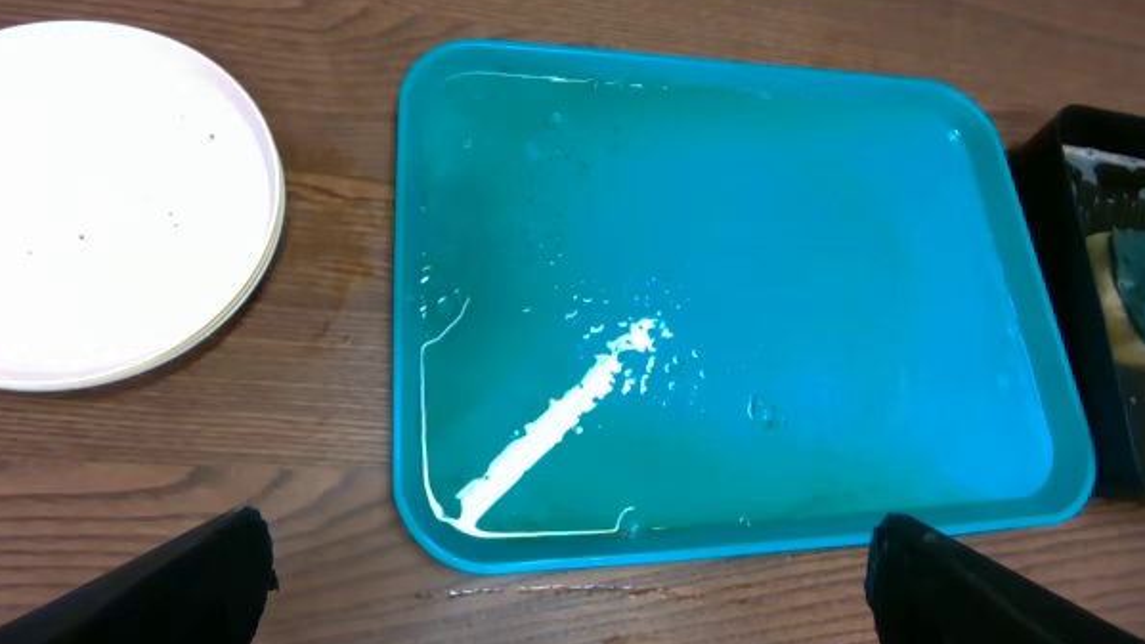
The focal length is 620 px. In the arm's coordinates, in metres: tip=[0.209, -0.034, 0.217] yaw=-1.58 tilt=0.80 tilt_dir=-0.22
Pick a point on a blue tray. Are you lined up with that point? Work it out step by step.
Blue tray: pixel (731, 352)
Spot straight below the gripper: (470, 530)
Offset right in the picture ≈ 0.144 m
Offset up in the picture ≈ 0.098 m
Picture right, in the arm's axes = (cos(yaw), sin(yaw)) = (cos(-1.58), sin(-1.58)) = (-0.009, -1.000)
Picture up, in the arm's axes = (-sin(yaw), cos(yaw)) = (1.000, -0.009)
Move = offset right · picture right + offset up · picture up = 0.144 · (-0.009, -1.000) + 0.098 · (1.000, -0.009) = (0.097, -0.145) m
New position = tip + move = (0.209, -0.034) + (0.097, -0.145) = (0.306, -0.179) m
Length of the move = √(0.097² + (-0.145)²) = 0.174 m
Lined up (within 0.02 m)? 0.174 ≥ 0.02, so no
